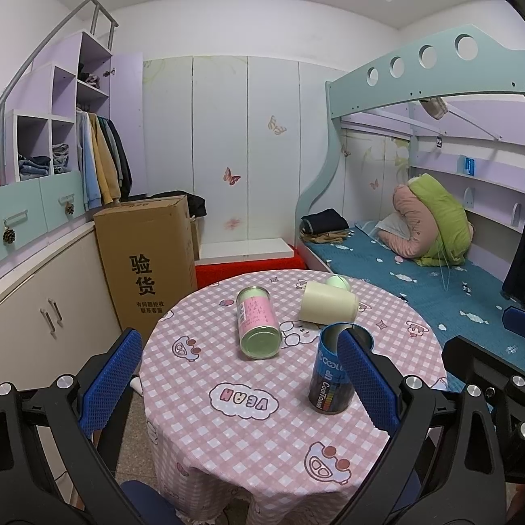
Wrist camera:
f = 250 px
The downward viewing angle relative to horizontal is 23 deg.
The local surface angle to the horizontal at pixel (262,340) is 87 deg.
